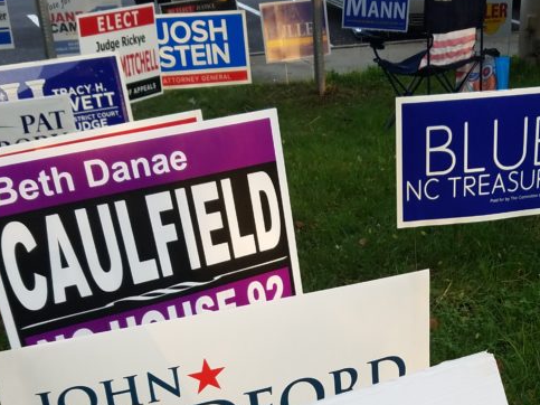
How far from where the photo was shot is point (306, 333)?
2.11m

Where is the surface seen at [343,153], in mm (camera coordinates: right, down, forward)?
(551, -363, 6361)

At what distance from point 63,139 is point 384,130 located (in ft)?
15.1

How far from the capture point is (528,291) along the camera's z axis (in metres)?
4.23

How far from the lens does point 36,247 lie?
2.55 meters

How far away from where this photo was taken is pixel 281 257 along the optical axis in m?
2.84

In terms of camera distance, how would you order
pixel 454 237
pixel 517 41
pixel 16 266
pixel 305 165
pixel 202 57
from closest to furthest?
pixel 16 266 → pixel 454 237 → pixel 305 165 → pixel 202 57 → pixel 517 41

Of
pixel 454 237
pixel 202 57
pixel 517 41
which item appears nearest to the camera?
pixel 454 237

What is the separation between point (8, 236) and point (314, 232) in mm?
2778

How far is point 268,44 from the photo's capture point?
8.17m

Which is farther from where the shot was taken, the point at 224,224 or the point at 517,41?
the point at 517,41

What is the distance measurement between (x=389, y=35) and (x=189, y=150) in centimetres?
861

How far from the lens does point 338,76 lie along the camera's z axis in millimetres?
8937

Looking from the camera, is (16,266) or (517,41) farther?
(517,41)

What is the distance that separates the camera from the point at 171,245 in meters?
2.66

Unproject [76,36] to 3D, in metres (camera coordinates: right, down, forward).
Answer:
(-1.79, -1.56, 8.29)

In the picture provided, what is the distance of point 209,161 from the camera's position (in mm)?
2643

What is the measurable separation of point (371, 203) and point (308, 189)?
1.65ft

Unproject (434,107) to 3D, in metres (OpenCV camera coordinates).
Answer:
(0.75, -0.43, 3.85)

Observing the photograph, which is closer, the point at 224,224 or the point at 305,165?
the point at 224,224

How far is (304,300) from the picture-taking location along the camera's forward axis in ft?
6.78

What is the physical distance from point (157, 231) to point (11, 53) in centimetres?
904

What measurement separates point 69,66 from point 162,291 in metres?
2.39
